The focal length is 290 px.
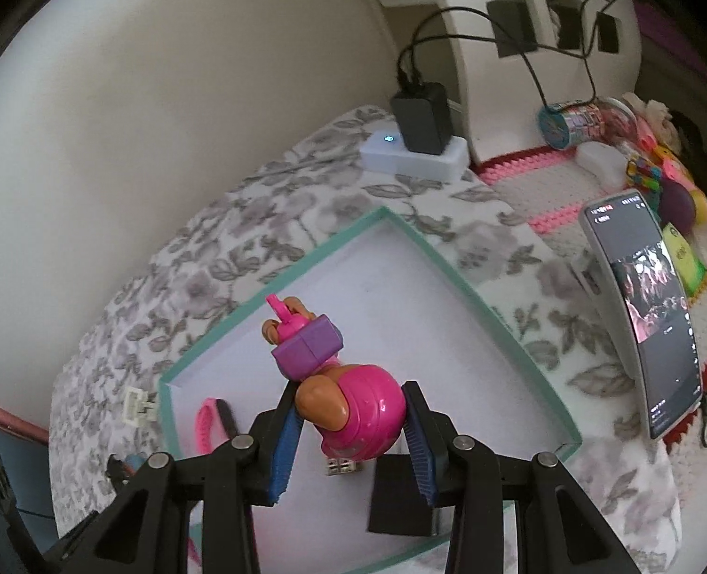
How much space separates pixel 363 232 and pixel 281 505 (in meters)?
0.237

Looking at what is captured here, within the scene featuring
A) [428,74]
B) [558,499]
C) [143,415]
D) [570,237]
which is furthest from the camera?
[428,74]

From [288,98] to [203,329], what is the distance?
1.271 ft

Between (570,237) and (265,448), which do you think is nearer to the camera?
(265,448)

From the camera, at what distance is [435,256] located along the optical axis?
0.674 ft

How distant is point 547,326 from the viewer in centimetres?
17.0

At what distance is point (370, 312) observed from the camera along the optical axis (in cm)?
22.7

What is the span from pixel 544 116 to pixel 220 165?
19.44 inches

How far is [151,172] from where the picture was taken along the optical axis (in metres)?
0.399

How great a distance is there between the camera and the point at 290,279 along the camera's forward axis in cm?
25.1

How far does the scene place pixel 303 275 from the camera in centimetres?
25.3

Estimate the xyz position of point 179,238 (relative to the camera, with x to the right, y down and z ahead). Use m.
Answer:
(-0.309, -0.093, 0.445)

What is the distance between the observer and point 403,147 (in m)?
0.278

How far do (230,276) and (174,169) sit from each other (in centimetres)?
27.9

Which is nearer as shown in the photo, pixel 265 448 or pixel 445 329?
pixel 265 448

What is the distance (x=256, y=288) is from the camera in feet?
0.972

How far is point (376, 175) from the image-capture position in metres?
0.314

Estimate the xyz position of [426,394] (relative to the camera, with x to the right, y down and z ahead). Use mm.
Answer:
(49, 71, 179)

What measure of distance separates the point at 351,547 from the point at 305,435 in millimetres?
94

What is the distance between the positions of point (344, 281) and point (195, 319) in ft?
0.654

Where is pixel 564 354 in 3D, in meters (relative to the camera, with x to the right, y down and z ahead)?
(0.144, 0.042, 0.155)

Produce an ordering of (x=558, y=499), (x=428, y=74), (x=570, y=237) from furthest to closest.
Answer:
(x=428, y=74) → (x=570, y=237) → (x=558, y=499)

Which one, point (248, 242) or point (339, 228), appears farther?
point (248, 242)
